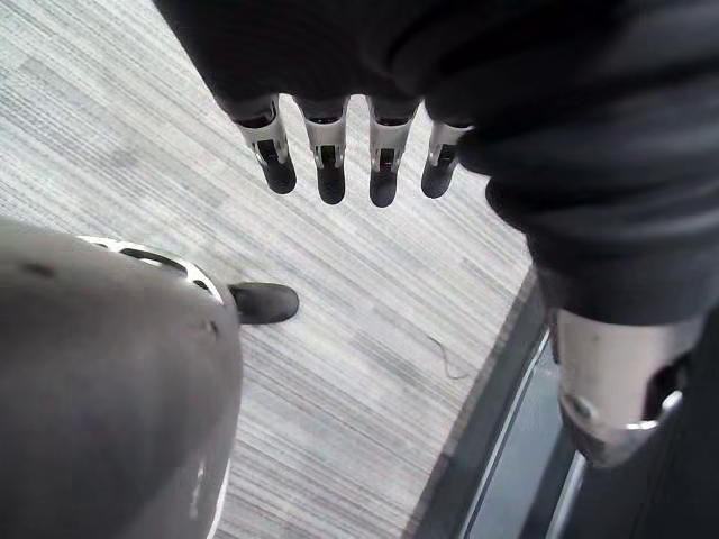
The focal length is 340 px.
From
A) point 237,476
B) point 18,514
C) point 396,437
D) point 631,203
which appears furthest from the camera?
point 396,437

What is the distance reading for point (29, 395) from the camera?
8.6cm

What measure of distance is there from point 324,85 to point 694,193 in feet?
0.254

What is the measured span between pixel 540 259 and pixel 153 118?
2.096ft

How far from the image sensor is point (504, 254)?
691mm

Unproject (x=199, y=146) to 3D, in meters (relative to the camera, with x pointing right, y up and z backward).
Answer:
(-0.273, 0.210, -0.547)

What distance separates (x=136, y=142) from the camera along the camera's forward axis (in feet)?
1.706

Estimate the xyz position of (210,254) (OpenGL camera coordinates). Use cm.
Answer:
(-24.9, 3.8, -53.2)

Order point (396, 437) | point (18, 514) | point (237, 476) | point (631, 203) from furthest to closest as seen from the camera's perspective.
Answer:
point (396, 437) > point (237, 476) > point (18, 514) > point (631, 203)

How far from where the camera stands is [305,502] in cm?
53.2

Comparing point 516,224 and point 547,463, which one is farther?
point 547,463

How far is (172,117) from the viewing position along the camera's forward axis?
0.540m

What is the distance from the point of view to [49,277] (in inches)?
4.64

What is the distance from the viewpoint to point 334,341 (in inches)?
22.54

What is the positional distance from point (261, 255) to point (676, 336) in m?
0.545

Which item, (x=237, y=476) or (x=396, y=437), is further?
(x=396, y=437)

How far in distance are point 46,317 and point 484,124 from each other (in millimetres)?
131

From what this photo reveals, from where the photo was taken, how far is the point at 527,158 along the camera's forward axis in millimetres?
57

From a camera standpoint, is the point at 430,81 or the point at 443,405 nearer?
the point at 430,81

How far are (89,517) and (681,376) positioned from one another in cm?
15.2

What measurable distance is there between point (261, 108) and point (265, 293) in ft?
1.441

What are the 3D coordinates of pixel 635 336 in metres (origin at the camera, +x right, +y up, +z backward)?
(0.052, -0.011, -0.068)

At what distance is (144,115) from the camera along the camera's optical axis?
0.528m
